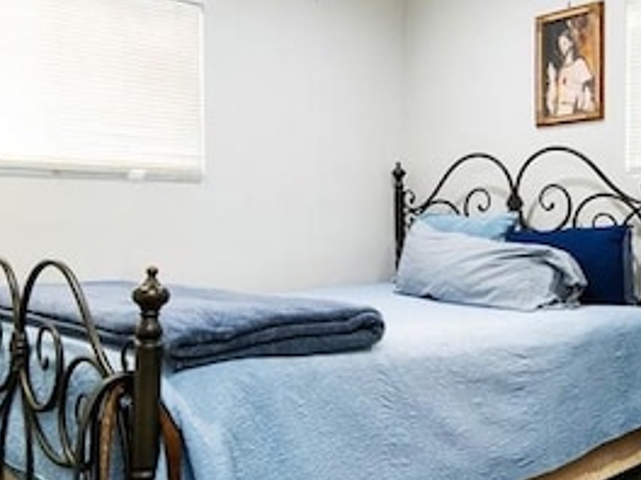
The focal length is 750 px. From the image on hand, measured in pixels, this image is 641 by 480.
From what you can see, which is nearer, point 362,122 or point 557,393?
point 557,393

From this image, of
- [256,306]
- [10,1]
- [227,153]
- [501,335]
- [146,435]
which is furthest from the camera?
[227,153]

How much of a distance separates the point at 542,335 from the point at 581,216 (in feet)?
3.76

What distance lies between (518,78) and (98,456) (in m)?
2.76

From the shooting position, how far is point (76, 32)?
3146mm

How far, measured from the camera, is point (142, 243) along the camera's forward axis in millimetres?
3260

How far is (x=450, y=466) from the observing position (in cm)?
196

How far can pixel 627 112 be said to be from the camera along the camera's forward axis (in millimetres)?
3116

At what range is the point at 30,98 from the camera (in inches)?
119

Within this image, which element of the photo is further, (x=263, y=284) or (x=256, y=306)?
(x=263, y=284)

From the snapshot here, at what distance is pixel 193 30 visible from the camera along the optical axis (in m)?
3.44

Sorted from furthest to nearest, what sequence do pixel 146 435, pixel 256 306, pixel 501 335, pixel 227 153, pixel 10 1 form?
pixel 227 153
pixel 10 1
pixel 501 335
pixel 256 306
pixel 146 435

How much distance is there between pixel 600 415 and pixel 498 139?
1672 mm

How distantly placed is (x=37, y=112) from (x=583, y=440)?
234 centimetres

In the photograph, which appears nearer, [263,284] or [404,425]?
[404,425]

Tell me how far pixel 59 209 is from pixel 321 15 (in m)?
1.64

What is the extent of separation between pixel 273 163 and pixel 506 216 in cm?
114

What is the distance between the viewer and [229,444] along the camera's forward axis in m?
1.55

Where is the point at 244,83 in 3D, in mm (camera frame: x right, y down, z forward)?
(-339, -727, 3587)

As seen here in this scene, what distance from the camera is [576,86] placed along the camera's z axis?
329 centimetres

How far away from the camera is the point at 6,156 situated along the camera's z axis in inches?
117

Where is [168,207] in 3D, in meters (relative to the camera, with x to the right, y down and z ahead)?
(-0.63, -0.14, 3.34)

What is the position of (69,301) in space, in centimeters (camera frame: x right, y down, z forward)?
(-67, 17, 215)
